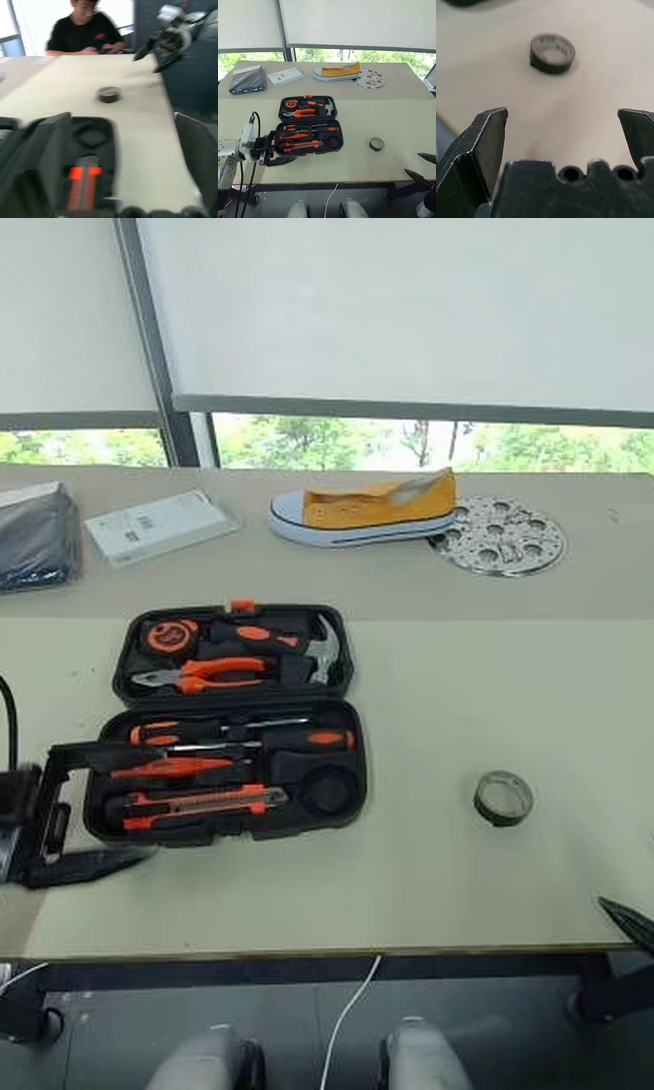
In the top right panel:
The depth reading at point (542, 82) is 188 mm.
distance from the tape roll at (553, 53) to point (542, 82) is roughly 39 mm
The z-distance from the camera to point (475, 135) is 66 mm.
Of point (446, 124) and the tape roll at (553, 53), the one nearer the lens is point (446, 124).
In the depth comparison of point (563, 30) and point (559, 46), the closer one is point (559, 46).
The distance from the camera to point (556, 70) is 197 mm.
